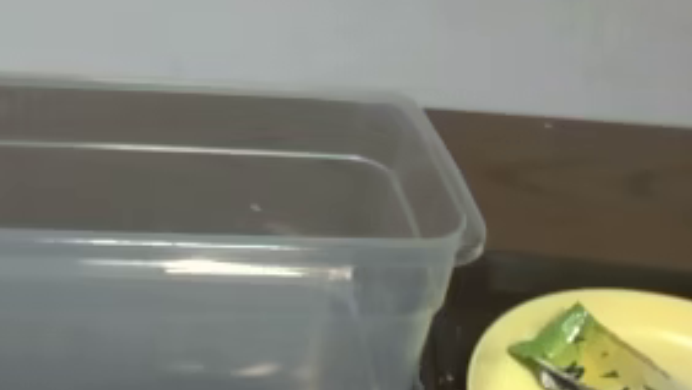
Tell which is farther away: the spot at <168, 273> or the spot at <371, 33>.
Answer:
The spot at <371, 33>.
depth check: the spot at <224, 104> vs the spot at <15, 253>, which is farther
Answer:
The spot at <224, 104>.
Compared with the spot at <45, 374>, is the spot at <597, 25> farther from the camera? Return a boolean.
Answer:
True
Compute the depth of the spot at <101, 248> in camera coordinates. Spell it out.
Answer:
Ten inches.
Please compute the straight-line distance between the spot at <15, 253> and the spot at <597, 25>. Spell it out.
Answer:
Nineteen inches.
